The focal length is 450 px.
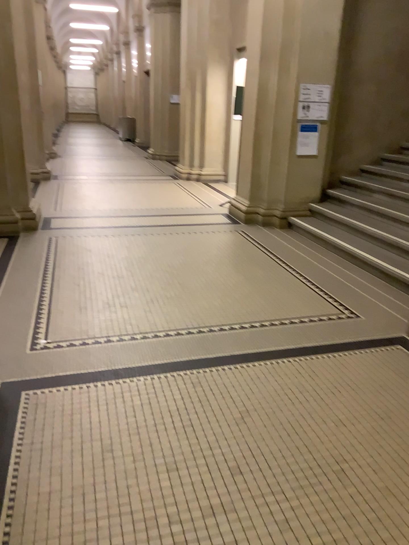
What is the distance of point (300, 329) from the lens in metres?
3.29

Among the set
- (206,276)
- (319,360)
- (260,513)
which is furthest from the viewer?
(206,276)

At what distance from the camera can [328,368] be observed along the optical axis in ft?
9.23

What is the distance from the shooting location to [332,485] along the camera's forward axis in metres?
1.92

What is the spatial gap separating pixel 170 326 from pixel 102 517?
1645 mm

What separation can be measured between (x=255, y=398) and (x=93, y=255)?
271 centimetres

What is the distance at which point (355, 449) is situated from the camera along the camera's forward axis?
84.0 inches

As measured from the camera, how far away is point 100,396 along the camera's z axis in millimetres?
2453

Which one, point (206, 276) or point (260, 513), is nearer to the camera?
point (260, 513)

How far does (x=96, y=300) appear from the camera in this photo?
3.63 meters

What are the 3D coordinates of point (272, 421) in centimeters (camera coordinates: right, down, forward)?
(35, 79, 231)

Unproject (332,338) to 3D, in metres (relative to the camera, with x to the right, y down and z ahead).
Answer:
(0.90, 0.51, 3.17)

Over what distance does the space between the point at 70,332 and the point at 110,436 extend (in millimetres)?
1140

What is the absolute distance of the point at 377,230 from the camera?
4.94m

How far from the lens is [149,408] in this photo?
2.36 metres

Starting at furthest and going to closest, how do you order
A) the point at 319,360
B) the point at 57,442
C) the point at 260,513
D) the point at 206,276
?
1. the point at 206,276
2. the point at 319,360
3. the point at 57,442
4. the point at 260,513

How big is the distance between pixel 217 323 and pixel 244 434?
47.1 inches

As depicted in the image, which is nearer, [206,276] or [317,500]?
[317,500]

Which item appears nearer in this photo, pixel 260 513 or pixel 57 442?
pixel 260 513

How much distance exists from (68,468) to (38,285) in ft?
7.28

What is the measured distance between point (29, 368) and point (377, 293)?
2.86m

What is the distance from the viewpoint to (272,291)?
12.9 ft

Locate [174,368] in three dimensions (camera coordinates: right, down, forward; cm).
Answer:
(-18, 62, 274)
